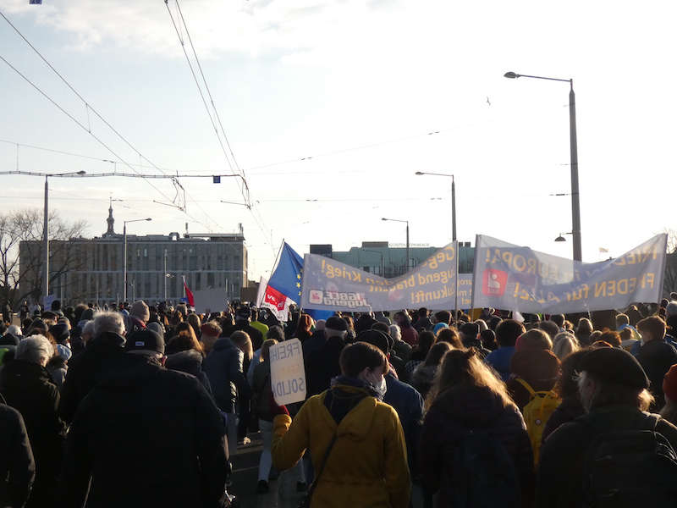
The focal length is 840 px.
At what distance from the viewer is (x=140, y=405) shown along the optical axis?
160 inches

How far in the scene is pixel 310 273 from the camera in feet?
45.8

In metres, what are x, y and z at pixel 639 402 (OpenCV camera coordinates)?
(1.32, 0.65, 3.71)

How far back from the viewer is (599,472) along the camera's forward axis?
11.1ft

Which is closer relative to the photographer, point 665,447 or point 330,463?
point 665,447

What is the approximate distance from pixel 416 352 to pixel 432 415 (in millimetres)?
4327

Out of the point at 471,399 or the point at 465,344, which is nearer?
the point at 471,399

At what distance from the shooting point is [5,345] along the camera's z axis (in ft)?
31.5

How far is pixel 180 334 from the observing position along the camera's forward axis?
838cm

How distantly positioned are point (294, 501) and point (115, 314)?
2.80 m

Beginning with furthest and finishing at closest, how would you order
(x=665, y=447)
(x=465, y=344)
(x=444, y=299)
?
1. (x=444, y=299)
2. (x=465, y=344)
3. (x=665, y=447)

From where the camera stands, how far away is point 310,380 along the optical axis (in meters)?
7.82

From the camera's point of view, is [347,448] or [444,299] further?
[444,299]

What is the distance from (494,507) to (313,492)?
0.94 m

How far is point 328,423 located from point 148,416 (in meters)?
0.95

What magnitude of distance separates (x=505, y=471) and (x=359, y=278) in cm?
970

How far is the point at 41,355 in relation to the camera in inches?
249

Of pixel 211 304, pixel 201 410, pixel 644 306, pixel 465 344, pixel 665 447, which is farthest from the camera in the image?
pixel 211 304

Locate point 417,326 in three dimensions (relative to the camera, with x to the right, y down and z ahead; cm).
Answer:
(148, 135, 1580)

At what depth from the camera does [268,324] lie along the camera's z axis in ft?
72.5

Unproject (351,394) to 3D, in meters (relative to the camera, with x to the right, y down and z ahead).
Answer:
(0.07, 0.76, 4.53)

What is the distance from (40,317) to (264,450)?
532 cm

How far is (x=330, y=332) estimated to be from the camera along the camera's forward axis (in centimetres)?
791
